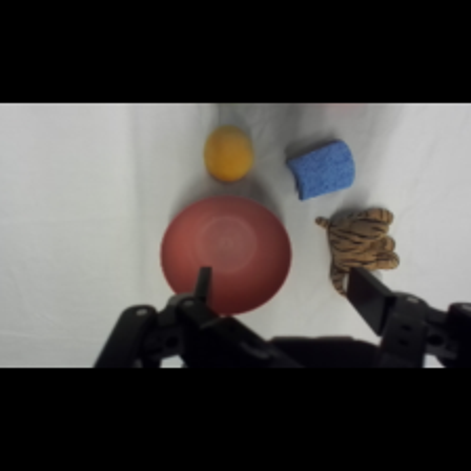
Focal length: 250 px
Q1. How wide does the blue block measure?
A1. 7.1 cm

Q2. How much is the distance from the round matte reddish-pink bowl @ (247,249) to the blue block @ (329,169)?
A2. 16.3 cm

